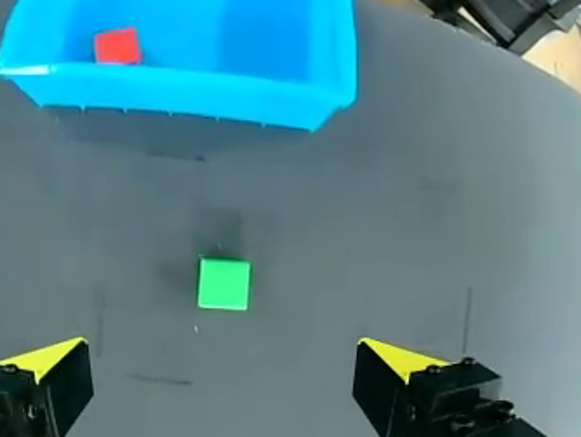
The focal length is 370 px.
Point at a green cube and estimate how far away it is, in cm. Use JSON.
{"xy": [223, 282], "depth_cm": 21.8}
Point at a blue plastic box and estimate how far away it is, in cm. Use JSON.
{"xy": [171, 98], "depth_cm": 22.6}
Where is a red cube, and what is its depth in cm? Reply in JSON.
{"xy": [115, 46], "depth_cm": 22.6}
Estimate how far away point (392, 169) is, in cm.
26.8
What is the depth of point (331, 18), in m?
0.216
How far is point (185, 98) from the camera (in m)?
0.226
